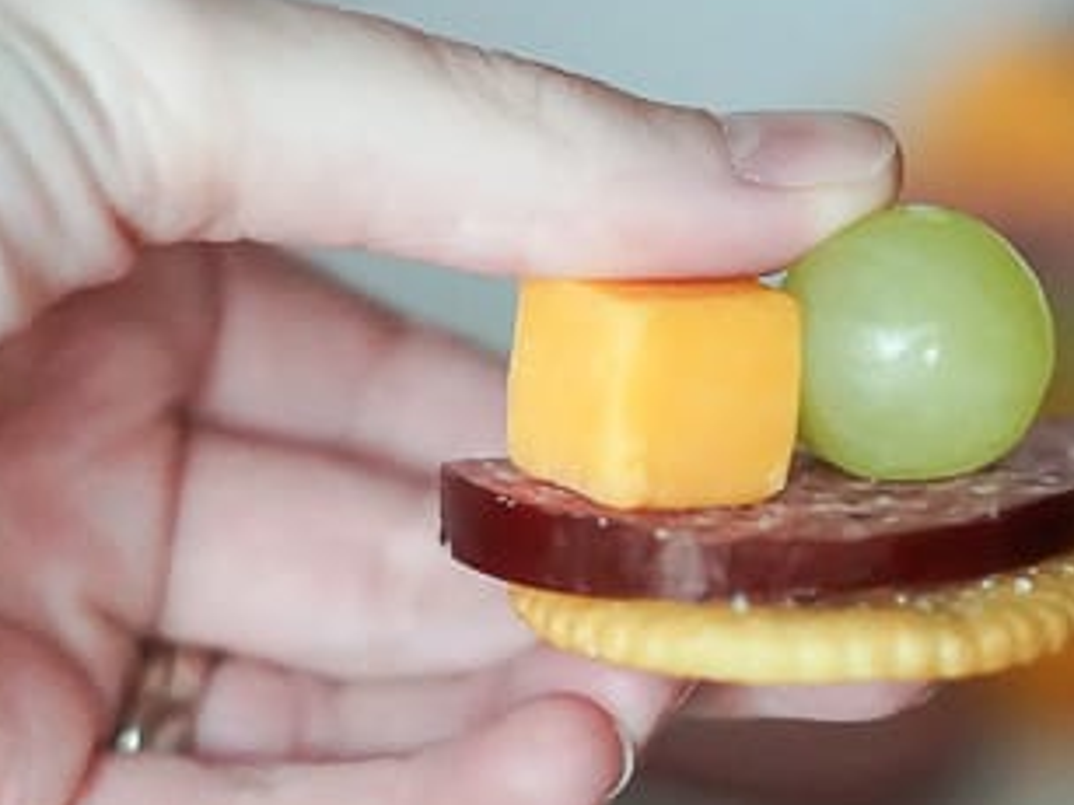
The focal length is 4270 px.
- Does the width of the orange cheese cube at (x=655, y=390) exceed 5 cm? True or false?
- false
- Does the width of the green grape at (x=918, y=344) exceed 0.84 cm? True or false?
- true
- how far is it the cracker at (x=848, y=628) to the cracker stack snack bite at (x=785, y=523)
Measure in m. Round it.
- 0.01 m
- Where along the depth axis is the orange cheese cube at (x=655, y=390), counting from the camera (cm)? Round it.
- 31 cm
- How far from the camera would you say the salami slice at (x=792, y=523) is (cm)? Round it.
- 31 cm
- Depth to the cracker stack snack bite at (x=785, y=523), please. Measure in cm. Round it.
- 31 cm
